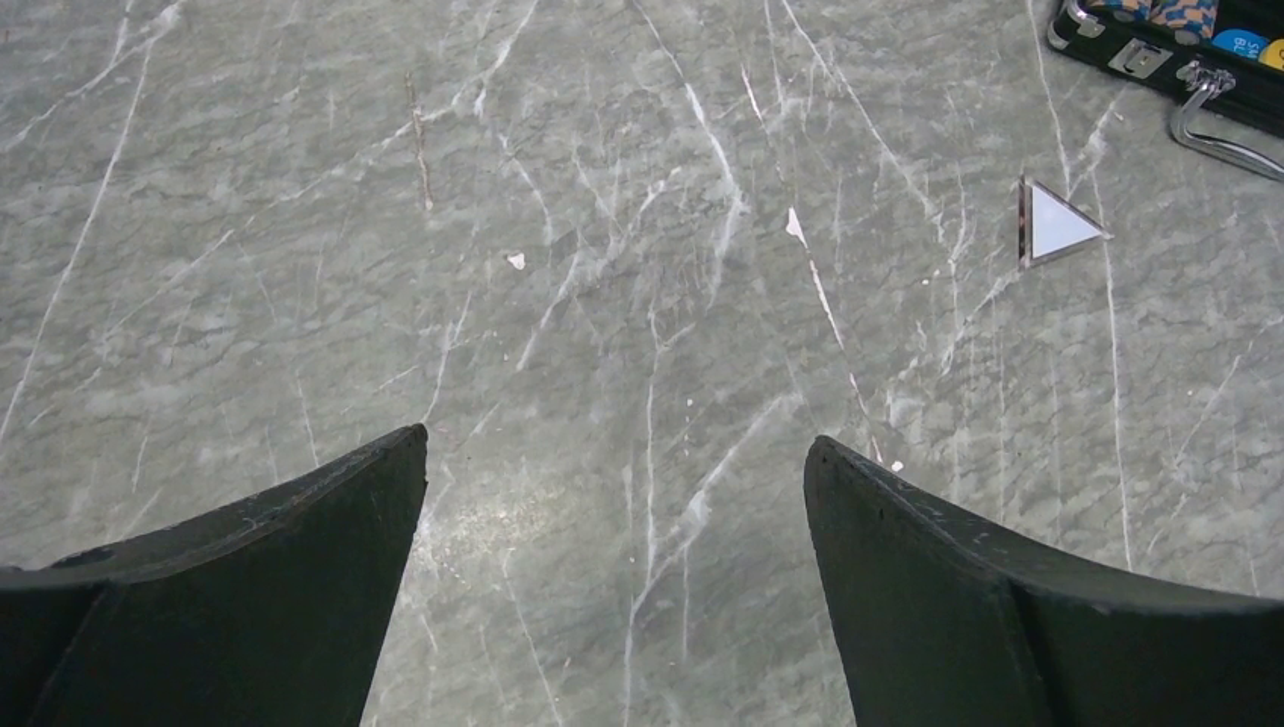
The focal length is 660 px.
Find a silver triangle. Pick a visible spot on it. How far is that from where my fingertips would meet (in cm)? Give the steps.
Where the fingertips would meet: at (613, 444), depth ~ 14.9 cm
Silver triangle: at (1054, 227), depth ~ 43.0 cm
Forward = object depth - fingertip depth = 43.0 - 14.9 = 28.1 cm
Right of the fingertips ~ 28.1 cm
Down from the fingertips ~ -11.0 cm
Straight-line distance = sqrt(forward**2 + right**2 + down**2) = sqrt(28.1**2 + 28.1**2 + (-11.0)**2) = 41.2 cm
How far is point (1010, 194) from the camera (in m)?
0.440
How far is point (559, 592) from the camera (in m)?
0.354
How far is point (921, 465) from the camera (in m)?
0.386
